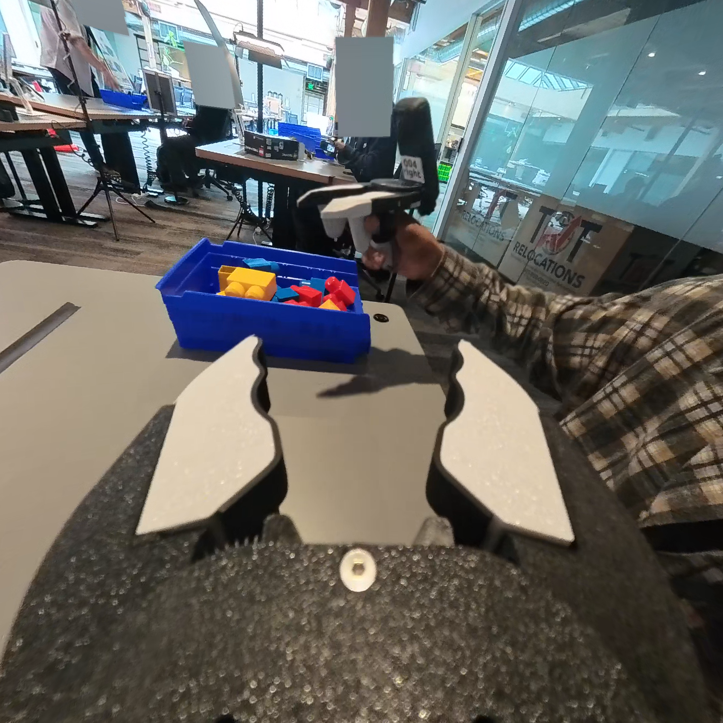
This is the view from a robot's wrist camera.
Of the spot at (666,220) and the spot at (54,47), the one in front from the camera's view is the spot at (666,220).
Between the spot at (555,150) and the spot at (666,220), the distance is 1.2 m.
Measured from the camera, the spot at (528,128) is 2.7 m away.
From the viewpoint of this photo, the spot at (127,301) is 0.5 m away.
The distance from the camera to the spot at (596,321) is 0.4 m.
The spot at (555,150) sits 2.4 m from the camera.
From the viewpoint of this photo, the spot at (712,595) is 0.2 m away.
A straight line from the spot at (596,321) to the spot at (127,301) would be 0.7 m long.
